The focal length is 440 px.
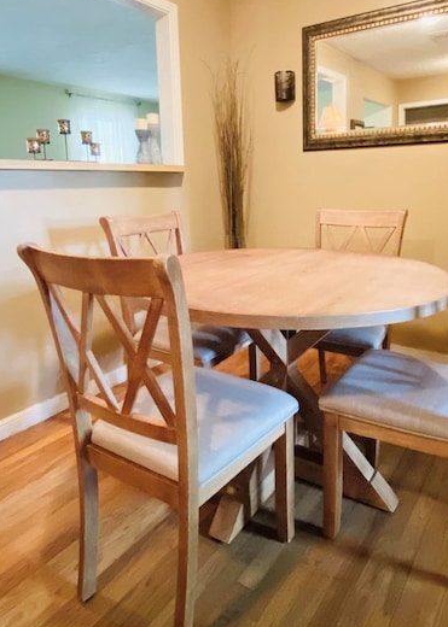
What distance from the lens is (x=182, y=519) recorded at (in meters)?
1.00

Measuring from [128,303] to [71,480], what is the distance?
0.69 m

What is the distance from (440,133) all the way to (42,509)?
2394 mm

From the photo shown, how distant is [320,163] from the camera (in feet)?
8.42

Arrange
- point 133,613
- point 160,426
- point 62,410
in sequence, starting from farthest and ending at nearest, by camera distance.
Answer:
point 62,410
point 133,613
point 160,426

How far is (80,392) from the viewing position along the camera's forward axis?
112 cm

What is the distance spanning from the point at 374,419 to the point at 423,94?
70.6 inches

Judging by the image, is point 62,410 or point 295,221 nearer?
point 62,410

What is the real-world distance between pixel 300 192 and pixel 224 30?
1.20 m

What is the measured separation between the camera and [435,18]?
1.97 meters

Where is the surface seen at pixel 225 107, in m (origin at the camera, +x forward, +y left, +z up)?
(2.68, -0.01, 1.37)

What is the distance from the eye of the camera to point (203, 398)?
4.08 feet

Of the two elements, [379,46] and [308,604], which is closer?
[308,604]

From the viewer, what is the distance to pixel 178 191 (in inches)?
100

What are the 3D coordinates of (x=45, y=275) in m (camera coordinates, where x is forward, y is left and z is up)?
(0.96, 0.39, 0.09)

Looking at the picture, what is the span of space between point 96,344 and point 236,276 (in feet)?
3.77

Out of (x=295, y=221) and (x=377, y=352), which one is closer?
(x=377, y=352)

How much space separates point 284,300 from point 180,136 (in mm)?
1675

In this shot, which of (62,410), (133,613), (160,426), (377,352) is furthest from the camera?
(62,410)

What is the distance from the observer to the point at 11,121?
5.06 metres

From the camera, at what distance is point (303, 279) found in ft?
4.61

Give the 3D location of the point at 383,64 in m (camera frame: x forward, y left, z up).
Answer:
(2.18, -0.88, 1.38)

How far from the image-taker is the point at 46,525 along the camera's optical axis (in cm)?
155
